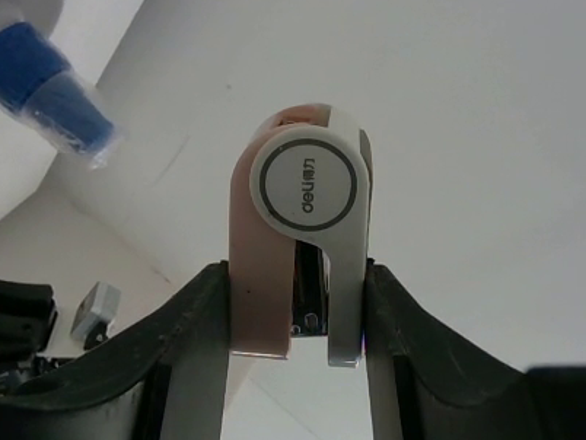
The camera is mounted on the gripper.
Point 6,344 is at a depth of 49.3 centimetres.
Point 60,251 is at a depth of 108.6 centimetres.
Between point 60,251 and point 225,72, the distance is 53.4 centimetres.
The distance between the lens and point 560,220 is 69.5 centimetres.
